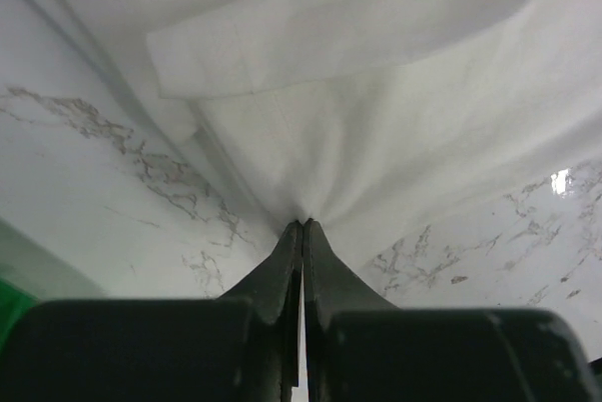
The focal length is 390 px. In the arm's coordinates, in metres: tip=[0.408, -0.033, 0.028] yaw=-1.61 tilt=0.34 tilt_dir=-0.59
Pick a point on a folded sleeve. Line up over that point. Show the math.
Folded sleeve: pixel (311, 38)
Spot straight below the gripper: (296, 206)
Error right in the picture ≈ 0.006 m
Error up in the picture ≈ 0.066 m
Picture right, in the arm's axes = (cos(yaw), sin(yaw)) = (cos(-1.61), sin(-1.61)) = (-0.039, -0.999)
Picture up, in the arm's axes = (-sin(yaw), cos(yaw)) = (0.999, -0.039)
Move = error right * picture right + error up * picture up = 0.006 * (-0.039, -0.999) + 0.066 * (0.999, -0.039) = (0.066, -0.009) m
Target = tip + move = (0.408, -0.033) + (0.066, -0.009) = (0.474, -0.042) m
Distance to move = sqrt(0.066^2 + (-0.009)^2) = 0.067 m
Lined up before moving (within 0.02 m)? 0.067 >= 0.02, so no
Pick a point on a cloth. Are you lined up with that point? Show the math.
Cloth: pixel (305, 164)
Spot straight below the gripper: (296, 206)
Error right in the picture ≈ 0.004 m
Error up in the picture ≈ 0.018 m
Picture right, in the arm's axes = (cos(yaw), sin(yaw)) = (cos(-1.61), sin(-1.61)) = (-0.039, -0.999)
Picture up, in the arm's axes = (-sin(yaw), cos(yaw)) = (0.999, -0.039)
Move = error right * picture right + error up * picture up = 0.004 * (-0.039, -0.999) + 0.018 * (0.999, -0.039) = (0.018, -0.005) m
Target = tip + move = (0.408, -0.033) + (0.018, -0.005) = (0.426, -0.038) m
Distance to move = sqrt(0.018^2 + (-0.005)^2) = 0.019 m
Lined up (within 0.02 m)? 0.019 < 0.02, so yes
